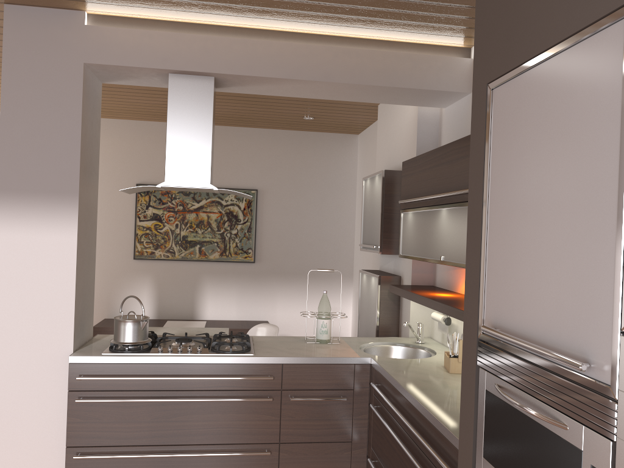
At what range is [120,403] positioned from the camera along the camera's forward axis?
280 cm

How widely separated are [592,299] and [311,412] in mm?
2090

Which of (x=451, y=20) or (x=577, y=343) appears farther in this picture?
(x=451, y=20)

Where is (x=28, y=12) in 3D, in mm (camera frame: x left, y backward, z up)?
(1468, -2797, 1147)

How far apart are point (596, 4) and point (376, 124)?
4203mm

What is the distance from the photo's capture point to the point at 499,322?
4.94ft

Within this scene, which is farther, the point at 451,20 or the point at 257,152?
the point at 257,152

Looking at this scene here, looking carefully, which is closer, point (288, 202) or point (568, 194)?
point (568, 194)

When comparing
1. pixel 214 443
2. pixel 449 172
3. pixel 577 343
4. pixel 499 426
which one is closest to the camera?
pixel 577 343

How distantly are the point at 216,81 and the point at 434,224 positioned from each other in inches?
58.2

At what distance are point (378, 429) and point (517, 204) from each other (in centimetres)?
176

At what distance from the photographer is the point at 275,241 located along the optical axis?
5.93 m

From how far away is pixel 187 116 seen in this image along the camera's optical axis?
2.99 meters

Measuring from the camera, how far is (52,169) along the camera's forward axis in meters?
2.82

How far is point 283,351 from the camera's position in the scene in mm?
3065

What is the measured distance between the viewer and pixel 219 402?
9.43 feet

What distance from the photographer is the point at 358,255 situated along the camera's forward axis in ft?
19.2

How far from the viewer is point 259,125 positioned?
227 inches

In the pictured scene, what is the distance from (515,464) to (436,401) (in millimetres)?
850

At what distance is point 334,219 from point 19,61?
3.75 m

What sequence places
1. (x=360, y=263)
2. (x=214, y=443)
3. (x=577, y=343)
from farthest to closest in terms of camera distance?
1. (x=360, y=263)
2. (x=214, y=443)
3. (x=577, y=343)

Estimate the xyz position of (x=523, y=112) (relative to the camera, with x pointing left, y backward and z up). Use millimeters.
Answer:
(-556, -1424, 320)

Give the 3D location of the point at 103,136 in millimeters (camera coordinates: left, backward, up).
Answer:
(2188, -5666, 1025)
